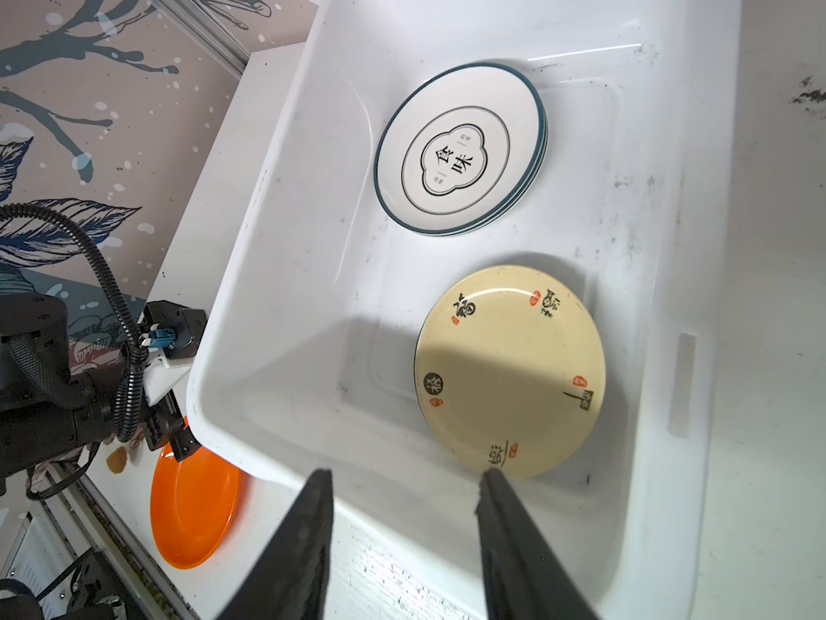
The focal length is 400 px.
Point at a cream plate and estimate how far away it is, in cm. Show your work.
Position in the image: (510, 364)
Edges: (416, 353), (604, 387)
Apparent size = √((604 - 416)² + (387 - 353)²) = 191 px
True size ≈ 15.1 cm
Distance from the camera = focal length × true size / apparent size = 400 × 15.1 / 191 = 31.6 cm
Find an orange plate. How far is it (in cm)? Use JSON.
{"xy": [193, 500], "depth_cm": 45.9}
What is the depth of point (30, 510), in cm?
62.3
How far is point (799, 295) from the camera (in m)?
0.26
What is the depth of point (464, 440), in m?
0.31
